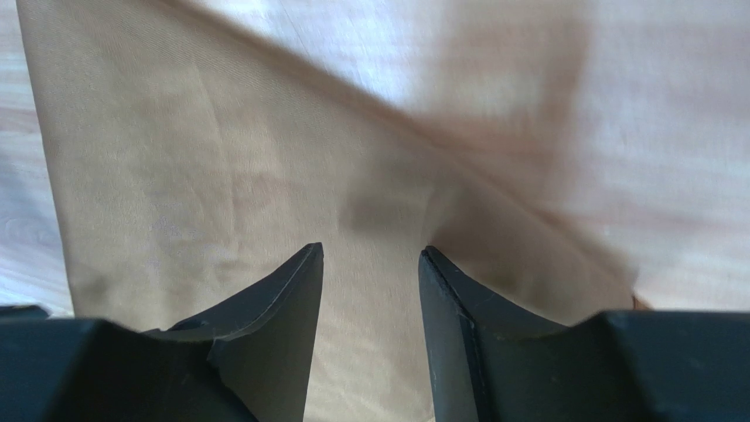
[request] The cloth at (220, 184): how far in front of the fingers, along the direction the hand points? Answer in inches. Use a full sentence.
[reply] Along where the gripper points, the separation between its tips and the cloth at (220, 184) is 1.4 in.
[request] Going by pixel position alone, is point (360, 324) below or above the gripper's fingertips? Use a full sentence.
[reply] Point (360, 324) appears below the gripper's fingertips in the photo.
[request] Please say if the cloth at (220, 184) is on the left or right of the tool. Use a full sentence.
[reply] To center on the cloth at (220, 184), the arm must translate left.
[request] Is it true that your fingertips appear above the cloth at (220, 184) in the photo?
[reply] No.
